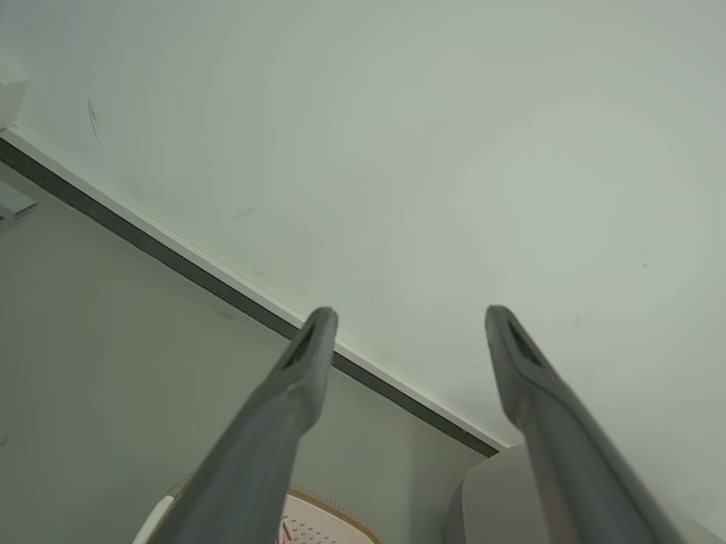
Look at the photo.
**Give me the range from the camera to point <100, 198>.**
26.4 inches.

**What is the distance between the camera and point <544, 115>?**
20.7 inches.

**How far from the camera would you say point <464, 107> is?**
21.1 inches.

**Distance from camera to point <290, 205> minus distance to point <7, 418>: what is it?**
8.1 inches.

**Compute the depth of point <86, 460> in camera coordinates.**
18.1 inches.

